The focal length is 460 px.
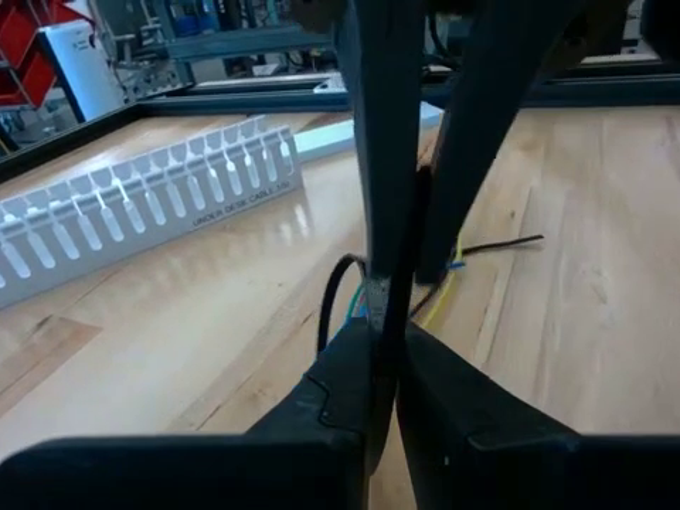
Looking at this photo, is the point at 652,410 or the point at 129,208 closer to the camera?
the point at 652,410

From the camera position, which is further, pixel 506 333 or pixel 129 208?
pixel 129 208

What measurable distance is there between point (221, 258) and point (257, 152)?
3.34 inches

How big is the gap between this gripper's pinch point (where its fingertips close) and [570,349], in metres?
0.113

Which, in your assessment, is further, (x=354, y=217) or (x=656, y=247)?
(x=354, y=217)

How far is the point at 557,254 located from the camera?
0.238m

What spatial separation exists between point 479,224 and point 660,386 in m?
0.132

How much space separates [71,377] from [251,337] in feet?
0.290

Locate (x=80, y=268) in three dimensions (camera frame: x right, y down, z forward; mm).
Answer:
(-167, 9, 293)

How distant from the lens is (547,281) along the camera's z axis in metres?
0.221

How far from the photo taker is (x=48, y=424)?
0.644 ft

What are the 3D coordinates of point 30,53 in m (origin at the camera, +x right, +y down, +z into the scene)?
(-2.184, -1.423, 3.218)

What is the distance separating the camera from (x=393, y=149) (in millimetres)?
101

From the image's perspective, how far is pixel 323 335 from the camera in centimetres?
21.3

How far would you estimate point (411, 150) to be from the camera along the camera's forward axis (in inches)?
3.97

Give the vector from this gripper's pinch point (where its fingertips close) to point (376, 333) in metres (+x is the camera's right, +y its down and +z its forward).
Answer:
(-0.003, -0.004, -0.014)

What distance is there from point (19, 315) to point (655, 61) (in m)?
0.548

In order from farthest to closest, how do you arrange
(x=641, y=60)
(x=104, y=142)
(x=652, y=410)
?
1. (x=104, y=142)
2. (x=641, y=60)
3. (x=652, y=410)

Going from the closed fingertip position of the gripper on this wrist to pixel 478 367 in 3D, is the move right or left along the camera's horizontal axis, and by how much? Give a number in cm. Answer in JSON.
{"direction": "right", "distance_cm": 4.5}

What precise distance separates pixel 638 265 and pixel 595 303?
1.52 inches

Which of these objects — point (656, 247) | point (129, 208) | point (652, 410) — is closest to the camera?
point (652, 410)

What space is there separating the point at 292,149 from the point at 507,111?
255mm

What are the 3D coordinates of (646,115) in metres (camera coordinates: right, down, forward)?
(0.251, -0.114, 0.372)

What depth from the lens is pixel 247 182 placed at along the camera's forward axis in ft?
1.083

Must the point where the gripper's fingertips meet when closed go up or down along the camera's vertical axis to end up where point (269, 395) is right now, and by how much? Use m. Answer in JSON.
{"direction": "down", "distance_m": 0.038}

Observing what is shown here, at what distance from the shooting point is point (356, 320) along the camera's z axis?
0.347 ft

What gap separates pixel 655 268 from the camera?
216mm
